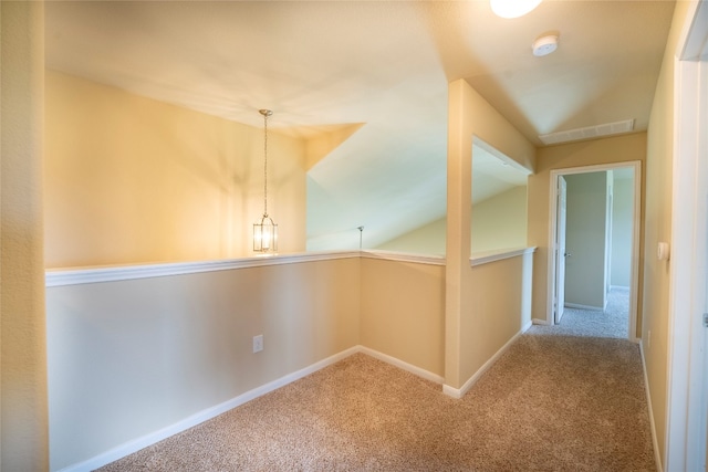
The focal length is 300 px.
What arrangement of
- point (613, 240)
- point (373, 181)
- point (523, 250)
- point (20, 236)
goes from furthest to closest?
point (613, 240) > point (373, 181) > point (523, 250) > point (20, 236)

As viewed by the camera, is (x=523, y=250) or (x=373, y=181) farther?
(x=373, y=181)

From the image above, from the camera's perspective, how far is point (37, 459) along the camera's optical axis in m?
0.70

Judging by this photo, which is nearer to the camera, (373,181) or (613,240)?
(373,181)

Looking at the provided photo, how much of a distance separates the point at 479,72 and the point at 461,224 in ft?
3.32

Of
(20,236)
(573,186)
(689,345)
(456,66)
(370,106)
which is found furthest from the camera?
(573,186)

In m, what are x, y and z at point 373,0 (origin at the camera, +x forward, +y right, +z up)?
(1.35, 0.09, 1.06)

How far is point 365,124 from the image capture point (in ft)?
9.41

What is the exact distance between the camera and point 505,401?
6.88 feet

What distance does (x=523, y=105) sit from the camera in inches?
99.0

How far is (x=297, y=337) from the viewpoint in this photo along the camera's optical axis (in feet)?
7.82

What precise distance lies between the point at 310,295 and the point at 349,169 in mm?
1673

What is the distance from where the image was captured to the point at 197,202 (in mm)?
2713

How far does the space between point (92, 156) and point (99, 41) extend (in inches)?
31.8

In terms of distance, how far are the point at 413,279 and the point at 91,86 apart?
107 inches

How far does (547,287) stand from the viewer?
147 inches

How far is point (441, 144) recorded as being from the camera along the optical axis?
3.45 metres

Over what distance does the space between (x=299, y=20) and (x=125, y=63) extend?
1.21 metres

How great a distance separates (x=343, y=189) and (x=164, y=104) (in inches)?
80.7

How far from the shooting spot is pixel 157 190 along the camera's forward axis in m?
2.45

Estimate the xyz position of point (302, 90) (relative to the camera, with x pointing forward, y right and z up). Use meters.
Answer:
(2.25, -0.38, 1.09)

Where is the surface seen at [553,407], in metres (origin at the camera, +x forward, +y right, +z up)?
(2.04, 1.35, -1.16)

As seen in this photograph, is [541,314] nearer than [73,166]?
No
